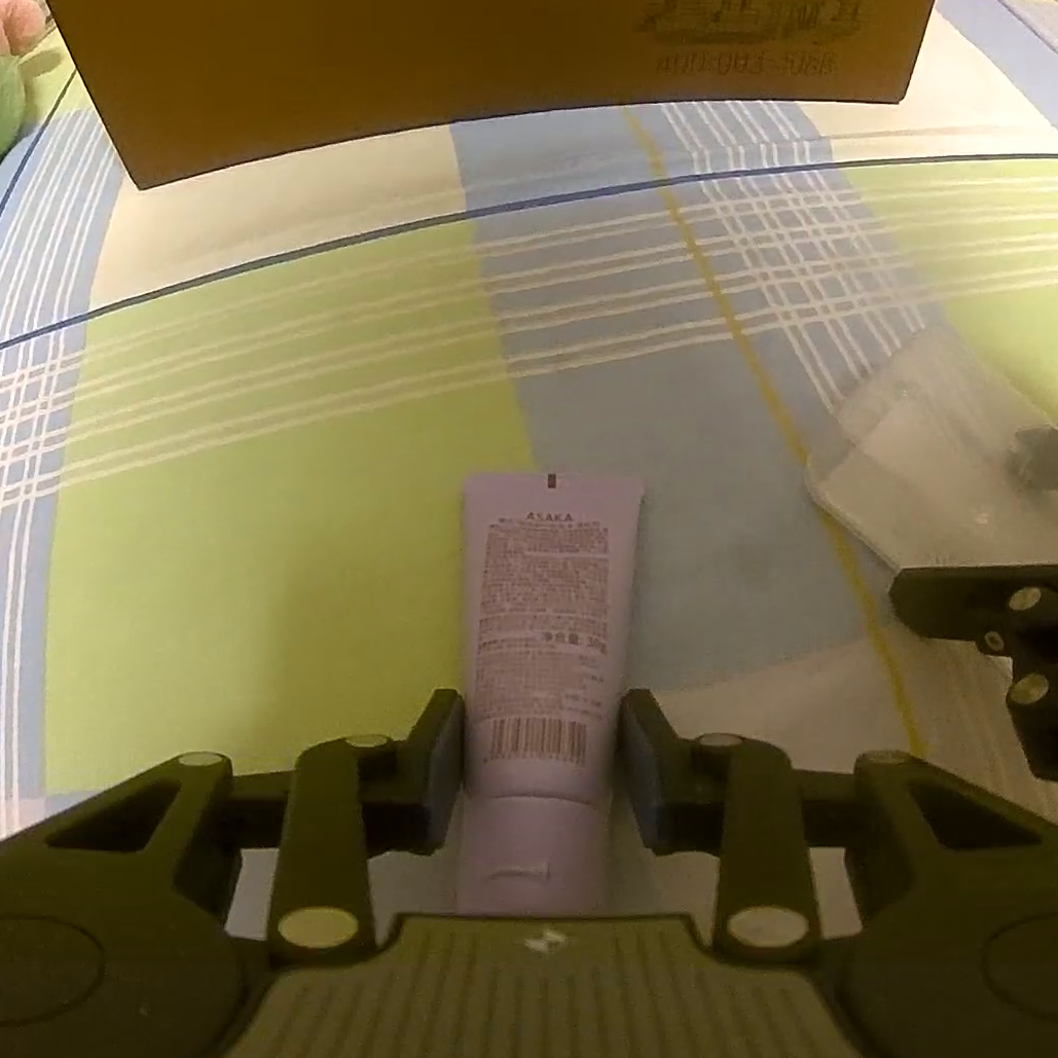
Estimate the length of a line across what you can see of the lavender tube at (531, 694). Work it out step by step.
True span ~ 3.0 cm
Edge pixels: (466, 693), (619, 696)
Span in the image = sqrt((619 - 466)**2 + (696 - 693)**2) = 153 px
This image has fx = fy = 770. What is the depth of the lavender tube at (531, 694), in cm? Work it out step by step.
Depth = focal length * true span / span in the image = 770 * 3.0 / 153 = 15.1 cm
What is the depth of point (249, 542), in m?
0.195
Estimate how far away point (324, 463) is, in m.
0.206
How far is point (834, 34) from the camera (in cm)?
24.7
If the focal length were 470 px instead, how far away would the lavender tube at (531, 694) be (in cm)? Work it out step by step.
Depth = focal length * true span / span in the image = 470 * 3.0 / 153 = 9.2 cm
